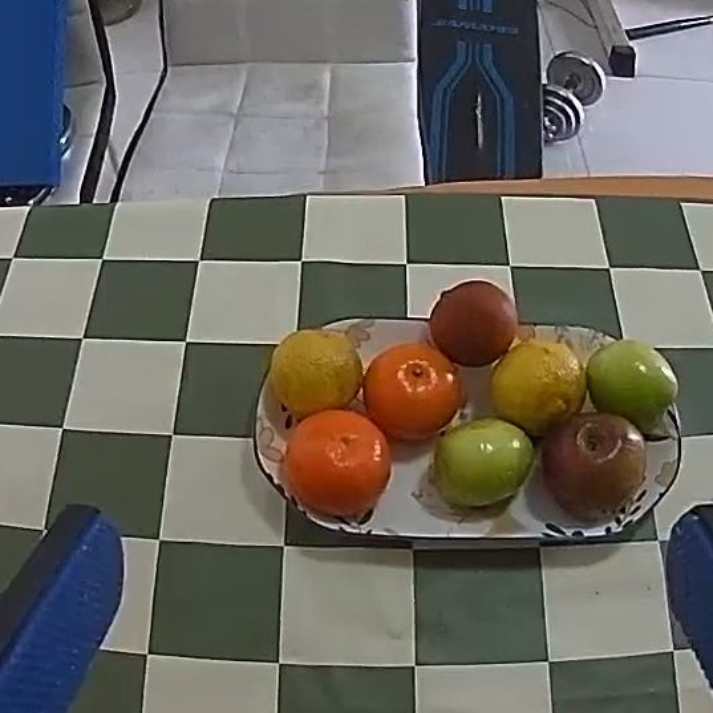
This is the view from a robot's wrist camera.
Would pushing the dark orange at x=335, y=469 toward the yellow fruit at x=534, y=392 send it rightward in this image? yes
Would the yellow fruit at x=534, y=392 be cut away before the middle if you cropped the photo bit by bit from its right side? yes
